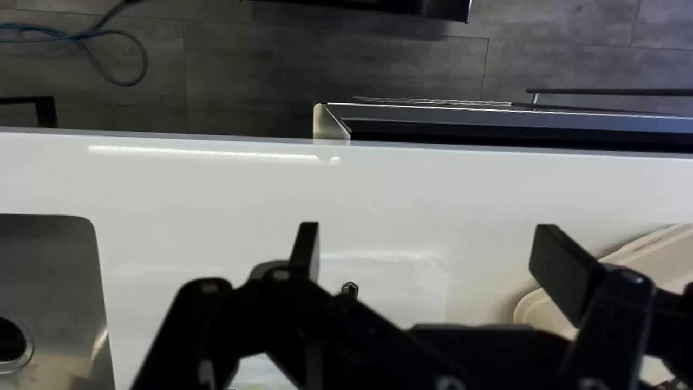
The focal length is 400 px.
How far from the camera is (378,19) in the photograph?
3.930 ft

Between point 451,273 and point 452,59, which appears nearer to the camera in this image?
point 451,273

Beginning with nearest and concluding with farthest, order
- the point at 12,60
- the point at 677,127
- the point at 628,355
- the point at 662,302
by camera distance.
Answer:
the point at 628,355, the point at 662,302, the point at 677,127, the point at 12,60

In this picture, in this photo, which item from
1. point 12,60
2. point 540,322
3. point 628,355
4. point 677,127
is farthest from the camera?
point 12,60

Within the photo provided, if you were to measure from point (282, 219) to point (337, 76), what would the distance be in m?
0.888

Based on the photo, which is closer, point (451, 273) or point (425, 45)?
point (451, 273)

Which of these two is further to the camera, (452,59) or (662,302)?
(452,59)

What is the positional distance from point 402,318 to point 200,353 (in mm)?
413

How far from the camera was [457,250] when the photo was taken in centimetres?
45.6

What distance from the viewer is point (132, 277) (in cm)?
45.2

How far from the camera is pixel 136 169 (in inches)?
16.57

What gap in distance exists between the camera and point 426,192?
437mm

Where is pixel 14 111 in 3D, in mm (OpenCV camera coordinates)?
(-1030, -263, 1225)

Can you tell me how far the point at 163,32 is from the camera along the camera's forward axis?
1.187 metres

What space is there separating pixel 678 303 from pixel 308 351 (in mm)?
103

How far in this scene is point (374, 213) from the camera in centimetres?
44.1

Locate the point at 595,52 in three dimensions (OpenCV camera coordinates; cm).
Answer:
(78.2, -45.7, 126.1)

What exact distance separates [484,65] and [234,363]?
4.294 ft

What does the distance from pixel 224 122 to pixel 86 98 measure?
1.380ft

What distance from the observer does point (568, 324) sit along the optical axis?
1.340 ft

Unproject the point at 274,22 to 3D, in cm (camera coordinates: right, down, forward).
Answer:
(-22.2, -52.1, 118.8)

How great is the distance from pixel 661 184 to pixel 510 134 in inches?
6.77

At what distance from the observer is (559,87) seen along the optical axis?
1284 mm
